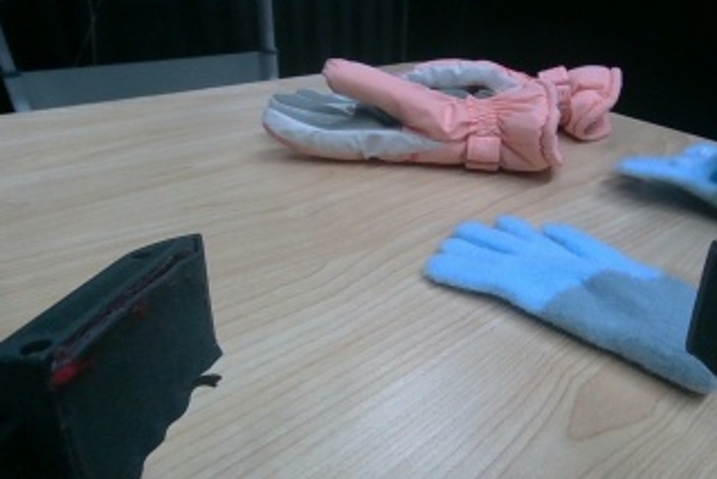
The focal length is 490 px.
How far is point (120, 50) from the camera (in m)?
1.410
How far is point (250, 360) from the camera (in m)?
0.177
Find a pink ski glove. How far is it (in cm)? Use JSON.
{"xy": [461, 111], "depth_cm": 32.2}
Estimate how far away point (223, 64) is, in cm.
155.4
